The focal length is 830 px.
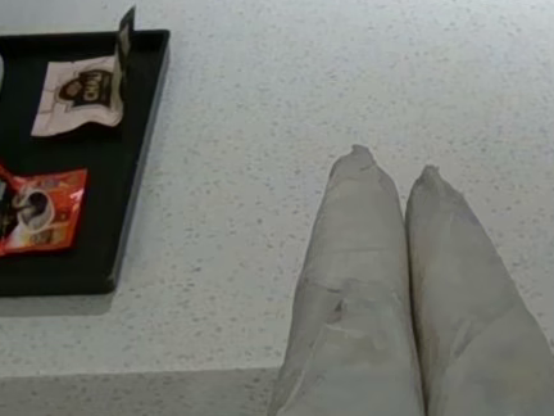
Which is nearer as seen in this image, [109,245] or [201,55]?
[109,245]

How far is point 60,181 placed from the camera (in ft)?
1.55

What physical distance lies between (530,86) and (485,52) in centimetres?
5.1

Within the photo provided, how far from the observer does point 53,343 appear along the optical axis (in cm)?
39.1

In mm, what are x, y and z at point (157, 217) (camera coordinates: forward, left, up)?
(456, 64, -6)

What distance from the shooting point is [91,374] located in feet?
1.22

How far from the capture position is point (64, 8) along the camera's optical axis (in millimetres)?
656

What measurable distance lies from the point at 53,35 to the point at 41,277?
9.63 inches

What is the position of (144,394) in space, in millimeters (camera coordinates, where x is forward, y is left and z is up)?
(378, 60, -86)

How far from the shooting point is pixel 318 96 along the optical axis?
537mm

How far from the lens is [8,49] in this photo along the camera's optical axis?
1.954 ft

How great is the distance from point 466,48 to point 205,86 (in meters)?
0.18

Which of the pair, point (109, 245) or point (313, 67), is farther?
point (313, 67)

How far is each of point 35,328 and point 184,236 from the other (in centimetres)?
8.9

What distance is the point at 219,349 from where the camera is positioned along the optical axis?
0.38 meters

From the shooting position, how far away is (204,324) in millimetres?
394

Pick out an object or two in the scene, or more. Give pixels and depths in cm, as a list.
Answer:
- sachet (81, 93): 54.3 cm
